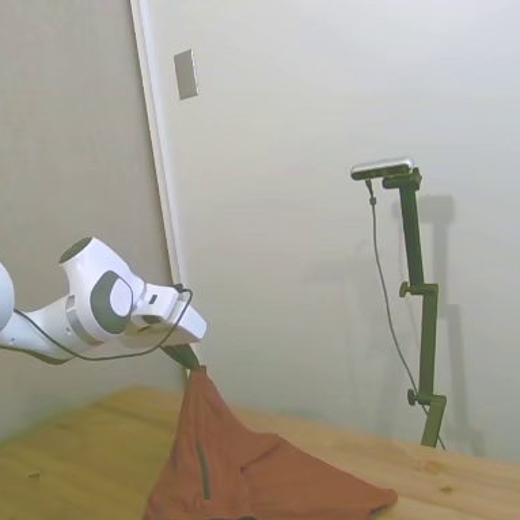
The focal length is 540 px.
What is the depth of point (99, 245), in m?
0.880
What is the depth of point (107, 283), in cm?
83.2
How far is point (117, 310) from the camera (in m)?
0.827
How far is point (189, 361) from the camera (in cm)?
104.8
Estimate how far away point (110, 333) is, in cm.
83.0
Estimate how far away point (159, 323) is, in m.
0.931
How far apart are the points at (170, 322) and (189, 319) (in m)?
0.035
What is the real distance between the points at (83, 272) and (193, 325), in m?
0.210
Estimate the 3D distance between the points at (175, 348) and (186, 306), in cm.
11.7
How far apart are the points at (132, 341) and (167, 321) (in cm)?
15.6
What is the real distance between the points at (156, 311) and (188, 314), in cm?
5.8
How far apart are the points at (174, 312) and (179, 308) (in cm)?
1.2
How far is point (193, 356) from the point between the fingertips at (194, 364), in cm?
2.7
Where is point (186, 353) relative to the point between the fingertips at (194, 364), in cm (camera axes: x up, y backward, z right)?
2.4, 4.0, -1.4
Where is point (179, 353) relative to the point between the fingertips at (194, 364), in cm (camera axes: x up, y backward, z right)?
2.4, 4.2, -2.7
